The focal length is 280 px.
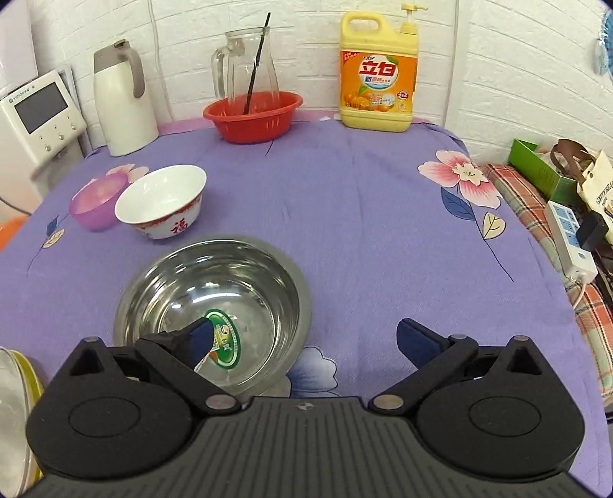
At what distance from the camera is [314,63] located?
0.506 metres

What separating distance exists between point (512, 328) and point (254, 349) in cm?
22.0

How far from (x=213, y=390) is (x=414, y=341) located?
82mm

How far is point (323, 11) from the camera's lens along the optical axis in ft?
1.387

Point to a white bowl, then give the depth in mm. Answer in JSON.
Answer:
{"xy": [162, 203], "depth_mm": 320}

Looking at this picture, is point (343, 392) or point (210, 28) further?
point (210, 28)

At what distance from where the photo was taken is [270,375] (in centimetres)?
12.8

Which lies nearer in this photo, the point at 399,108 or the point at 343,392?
the point at 343,392

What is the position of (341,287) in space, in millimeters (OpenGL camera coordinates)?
(29, -33, -242)

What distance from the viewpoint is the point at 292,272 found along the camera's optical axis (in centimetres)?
20.2

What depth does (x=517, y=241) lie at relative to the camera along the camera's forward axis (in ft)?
0.871

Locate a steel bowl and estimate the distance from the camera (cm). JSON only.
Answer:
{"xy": [213, 307], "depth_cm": 22.3}

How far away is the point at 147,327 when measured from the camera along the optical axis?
0.189 m

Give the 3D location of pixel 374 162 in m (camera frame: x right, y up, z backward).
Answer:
(0.100, 0.127, -0.401)

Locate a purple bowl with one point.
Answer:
(96, 204)

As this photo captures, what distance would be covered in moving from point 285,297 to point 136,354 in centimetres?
13.3

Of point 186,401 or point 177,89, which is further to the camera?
point 177,89

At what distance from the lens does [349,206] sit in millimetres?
323

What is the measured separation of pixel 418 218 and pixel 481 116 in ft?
1.573

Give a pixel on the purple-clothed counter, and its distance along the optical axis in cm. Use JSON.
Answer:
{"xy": [344, 199], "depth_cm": 33.4}

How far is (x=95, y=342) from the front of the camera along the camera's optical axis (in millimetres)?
70
